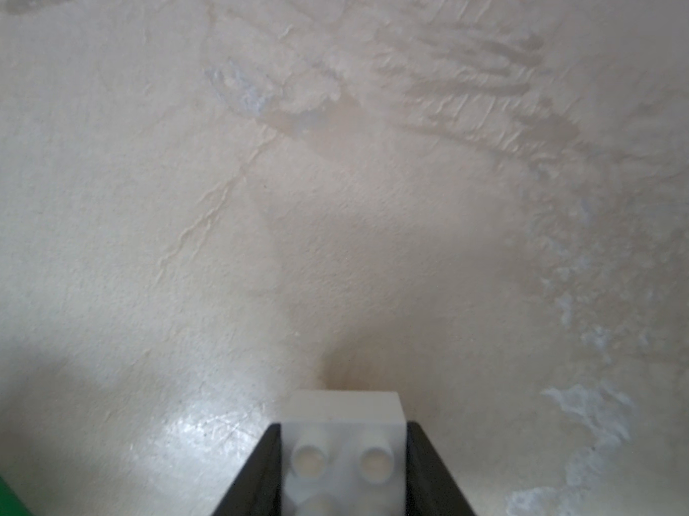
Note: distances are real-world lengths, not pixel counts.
[request] how far away is the point at (x=625, y=183) from the point at (x=664, y=442)
[reply] I'd say 3.3 in.
[request] From this vantage point, how far off is the point at (x=625, y=183)?
[reply] 4.6 in, roughly.
[request] depth of the point at (x=566, y=54)
[reply] I'd estimate 4.6 in.
[request] Quick one: depth of the point at (x=277, y=136)?
[reply] I'd estimate 4.6 in.
